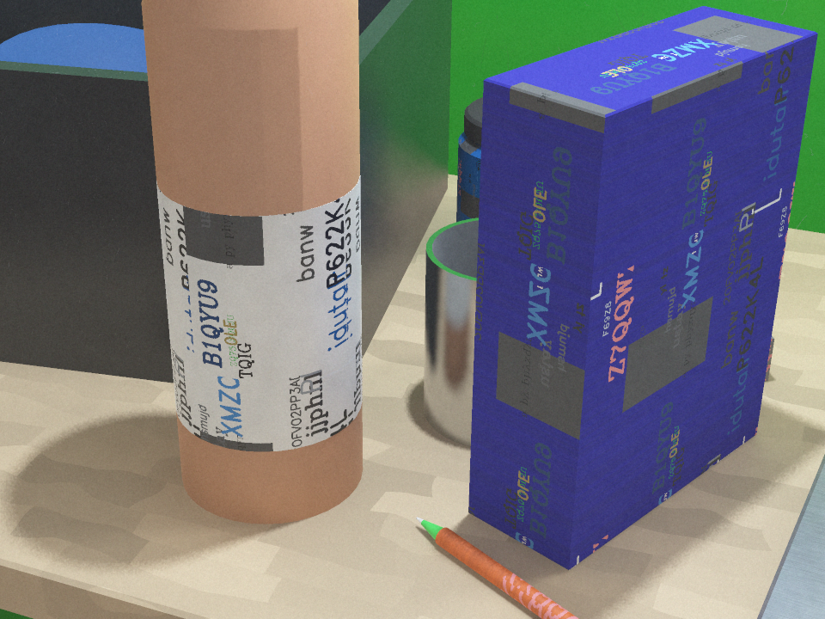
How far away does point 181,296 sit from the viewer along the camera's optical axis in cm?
58.4

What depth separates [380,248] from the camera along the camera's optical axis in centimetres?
77.4

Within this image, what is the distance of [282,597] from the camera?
1.899 ft

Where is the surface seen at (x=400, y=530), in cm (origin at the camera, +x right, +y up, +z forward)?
(-0.6, -10.1, 62.1)

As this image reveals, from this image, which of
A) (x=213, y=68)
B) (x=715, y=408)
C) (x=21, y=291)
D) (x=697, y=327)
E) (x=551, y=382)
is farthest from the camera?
(x=21, y=291)

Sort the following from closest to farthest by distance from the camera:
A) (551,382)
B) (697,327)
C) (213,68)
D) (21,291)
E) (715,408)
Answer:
(213,68) < (551,382) < (697,327) < (715,408) < (21,291)

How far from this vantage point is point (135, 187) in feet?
2.239

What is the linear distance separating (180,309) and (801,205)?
27.43 inches

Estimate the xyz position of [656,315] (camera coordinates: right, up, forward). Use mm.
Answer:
(104, -2, 575)

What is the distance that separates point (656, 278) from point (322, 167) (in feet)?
0.478

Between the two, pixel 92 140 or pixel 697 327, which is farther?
pixel 92 140

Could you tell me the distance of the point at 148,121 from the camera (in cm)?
66.4

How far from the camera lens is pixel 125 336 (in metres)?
0.726

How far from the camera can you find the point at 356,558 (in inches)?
23.72

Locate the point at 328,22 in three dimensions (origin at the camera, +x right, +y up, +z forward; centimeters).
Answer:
(-3.3, 11.2, 52.9)

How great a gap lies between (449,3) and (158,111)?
0.393 metres

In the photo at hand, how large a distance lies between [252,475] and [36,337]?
7.63 inches

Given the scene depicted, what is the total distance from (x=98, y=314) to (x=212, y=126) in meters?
0.221

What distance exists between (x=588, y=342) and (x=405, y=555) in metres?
0.137

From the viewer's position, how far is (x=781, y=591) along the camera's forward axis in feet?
1.860

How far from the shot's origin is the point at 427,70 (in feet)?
2.801

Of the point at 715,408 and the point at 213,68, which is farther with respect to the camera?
the point at 715,408

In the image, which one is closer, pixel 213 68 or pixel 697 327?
pixel 213 68
